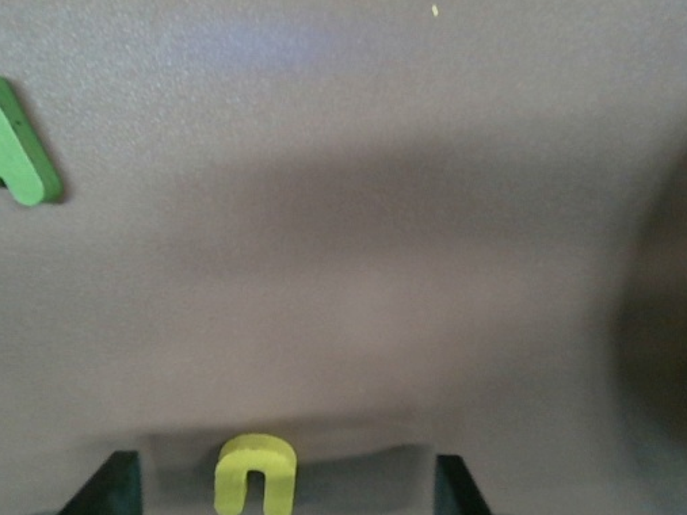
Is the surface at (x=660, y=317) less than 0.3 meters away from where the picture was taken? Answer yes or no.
yes
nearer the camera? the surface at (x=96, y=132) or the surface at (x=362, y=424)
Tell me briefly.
I'd say the surface at (x=96, y=132).
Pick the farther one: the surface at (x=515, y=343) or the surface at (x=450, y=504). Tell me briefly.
That would be the surface at (x=515, y=343).
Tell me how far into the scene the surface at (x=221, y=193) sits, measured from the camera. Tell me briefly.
I'd estimate 0.135 meters.
